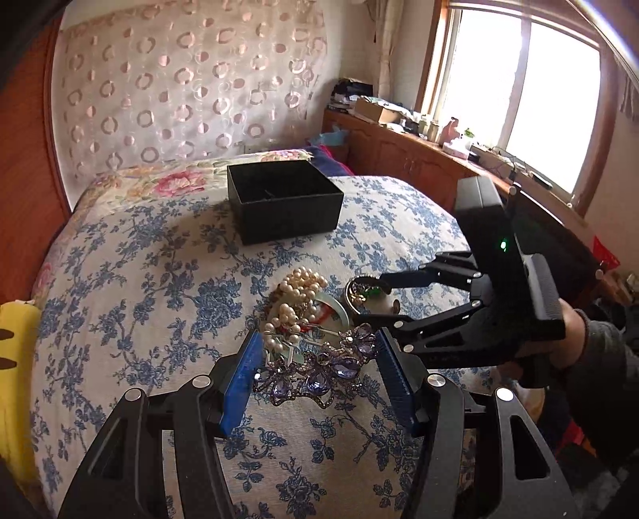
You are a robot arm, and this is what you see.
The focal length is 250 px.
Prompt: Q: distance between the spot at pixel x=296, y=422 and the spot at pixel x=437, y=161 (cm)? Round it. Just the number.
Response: 152

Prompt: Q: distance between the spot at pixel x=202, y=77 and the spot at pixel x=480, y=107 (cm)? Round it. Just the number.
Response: 213

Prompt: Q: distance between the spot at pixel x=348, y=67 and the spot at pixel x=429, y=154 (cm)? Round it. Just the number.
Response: 138

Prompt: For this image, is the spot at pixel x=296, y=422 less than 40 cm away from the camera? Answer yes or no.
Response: Yes

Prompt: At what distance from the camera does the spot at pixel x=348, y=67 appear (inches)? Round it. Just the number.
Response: 68

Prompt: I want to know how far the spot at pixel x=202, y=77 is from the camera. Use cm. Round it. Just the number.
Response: 130

